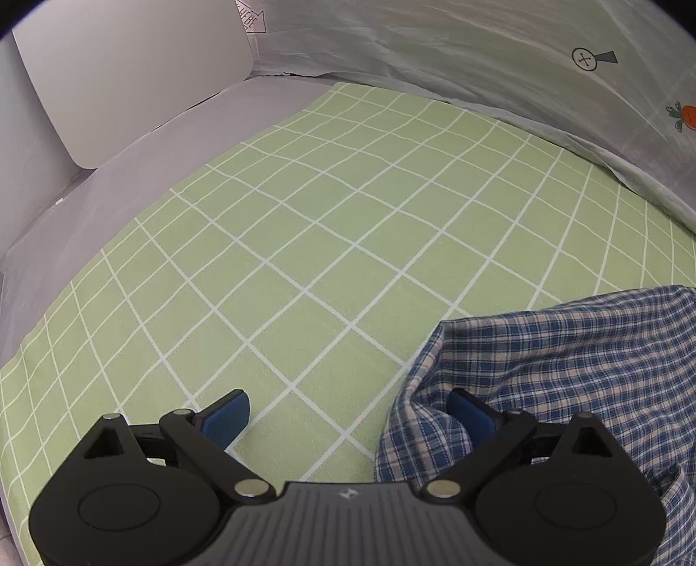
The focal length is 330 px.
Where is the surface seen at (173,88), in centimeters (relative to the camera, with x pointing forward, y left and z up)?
(39.8, 30.0, 39.2)

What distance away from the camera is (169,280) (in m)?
0.212

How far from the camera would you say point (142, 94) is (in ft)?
1.191

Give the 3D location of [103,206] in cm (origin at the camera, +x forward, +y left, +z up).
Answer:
(29.8, 29.9, 13.5)

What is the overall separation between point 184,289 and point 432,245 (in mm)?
170

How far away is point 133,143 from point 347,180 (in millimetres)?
431

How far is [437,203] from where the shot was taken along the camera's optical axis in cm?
22.3

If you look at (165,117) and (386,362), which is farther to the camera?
(165,117)

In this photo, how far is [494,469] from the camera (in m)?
0.066

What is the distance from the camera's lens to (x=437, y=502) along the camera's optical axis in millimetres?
56

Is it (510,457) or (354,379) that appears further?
(354,379)

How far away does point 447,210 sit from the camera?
21.9 centimetres

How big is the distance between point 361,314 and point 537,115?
321 mm

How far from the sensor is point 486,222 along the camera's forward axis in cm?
21.0

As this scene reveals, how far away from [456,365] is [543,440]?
0.069 meters

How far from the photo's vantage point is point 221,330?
0.603 feet

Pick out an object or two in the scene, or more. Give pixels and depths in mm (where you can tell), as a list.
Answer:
- white panel [131,74]
- green checked sheet [326,244]: 211 mm

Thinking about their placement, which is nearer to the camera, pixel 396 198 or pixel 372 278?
pixel 372 278
